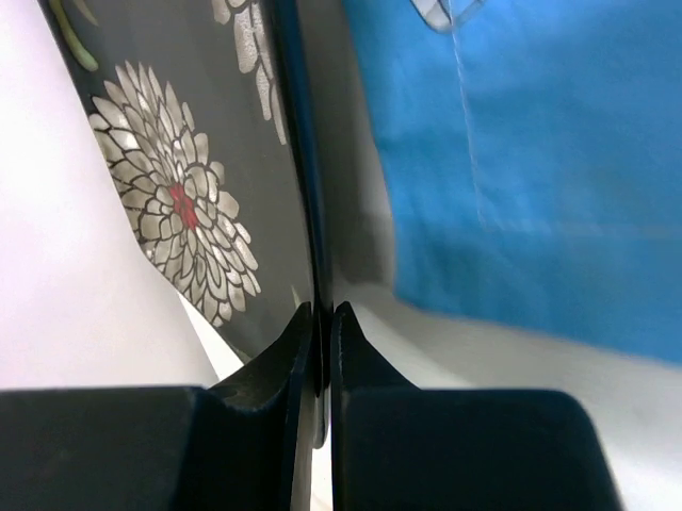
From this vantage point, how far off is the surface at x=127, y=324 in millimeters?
roughly 375 mm
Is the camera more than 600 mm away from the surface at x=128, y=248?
no
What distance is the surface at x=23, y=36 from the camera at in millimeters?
roughly 292 mm
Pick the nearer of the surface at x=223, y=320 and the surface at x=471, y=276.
the surface at x=471, y=276
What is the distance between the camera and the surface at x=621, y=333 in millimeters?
roughly 84 mm
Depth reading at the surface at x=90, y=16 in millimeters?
roughly 170 mm
